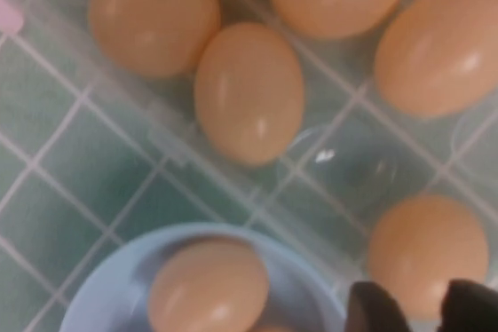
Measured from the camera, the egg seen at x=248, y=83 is eight inches away.
